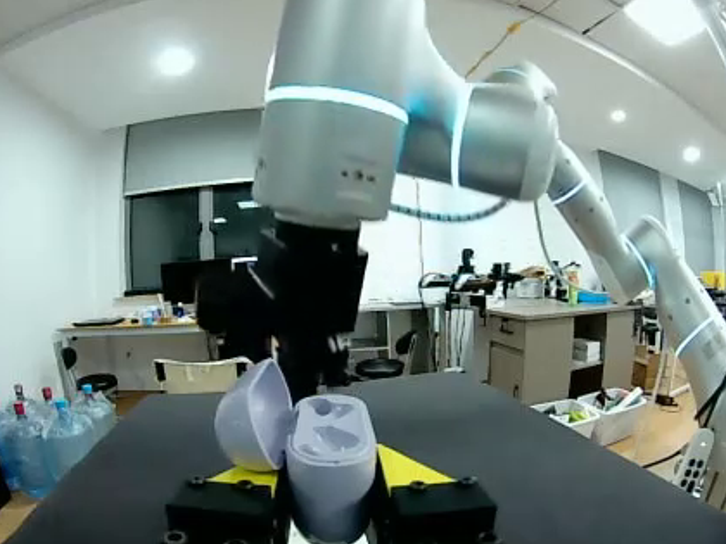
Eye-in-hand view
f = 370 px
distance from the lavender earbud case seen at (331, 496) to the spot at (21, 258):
2.58 meters
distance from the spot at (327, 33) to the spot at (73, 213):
3.02 meters
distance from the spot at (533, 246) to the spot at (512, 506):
3.22 meters
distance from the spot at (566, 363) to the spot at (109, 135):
3.91 meters
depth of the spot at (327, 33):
0.18 meters
